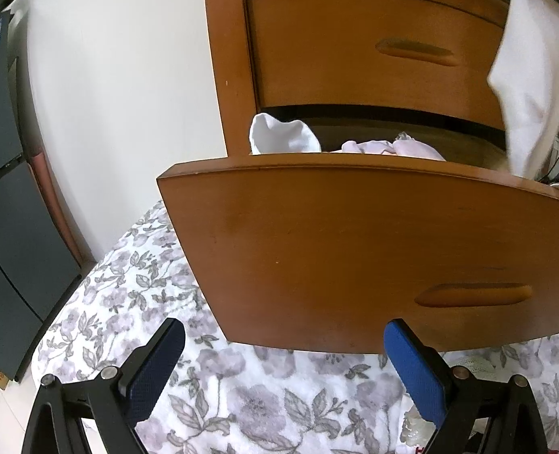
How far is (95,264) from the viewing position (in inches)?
48.48

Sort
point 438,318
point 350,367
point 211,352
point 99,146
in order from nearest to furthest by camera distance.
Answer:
point 438,318 → point 350,367 → point 211,352 → point 99,146

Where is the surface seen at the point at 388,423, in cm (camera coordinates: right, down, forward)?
(12.3, 21.7, 19.1)

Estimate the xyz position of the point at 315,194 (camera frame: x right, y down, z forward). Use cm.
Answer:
(1.5, -1.4, 10.2)

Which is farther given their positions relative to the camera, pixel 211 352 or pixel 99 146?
pixel 99 146

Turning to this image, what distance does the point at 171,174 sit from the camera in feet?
0.362

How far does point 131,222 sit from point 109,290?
0.665m

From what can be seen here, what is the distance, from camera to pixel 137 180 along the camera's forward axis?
0.848 metres

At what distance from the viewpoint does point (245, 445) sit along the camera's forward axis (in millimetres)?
190

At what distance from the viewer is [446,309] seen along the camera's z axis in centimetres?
12.4

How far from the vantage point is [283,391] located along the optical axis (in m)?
0.247

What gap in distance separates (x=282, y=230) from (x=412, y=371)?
8.3cm

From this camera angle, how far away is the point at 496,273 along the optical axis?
100mm

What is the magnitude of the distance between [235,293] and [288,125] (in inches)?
6.03

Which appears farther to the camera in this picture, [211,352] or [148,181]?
[148,181]

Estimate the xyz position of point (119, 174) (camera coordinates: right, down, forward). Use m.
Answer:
(-0.652, -0.231, 0.850)

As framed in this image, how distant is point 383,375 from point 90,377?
1.446ft

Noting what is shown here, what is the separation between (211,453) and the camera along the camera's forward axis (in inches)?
7.10

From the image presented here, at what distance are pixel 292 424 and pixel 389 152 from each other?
326 millimetres

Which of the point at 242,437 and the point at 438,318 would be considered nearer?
the point at 438,318

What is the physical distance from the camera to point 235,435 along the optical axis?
7.90 inches

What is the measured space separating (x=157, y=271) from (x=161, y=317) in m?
0.128

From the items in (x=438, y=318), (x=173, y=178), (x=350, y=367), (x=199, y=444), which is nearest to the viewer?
(x=173, y=178)
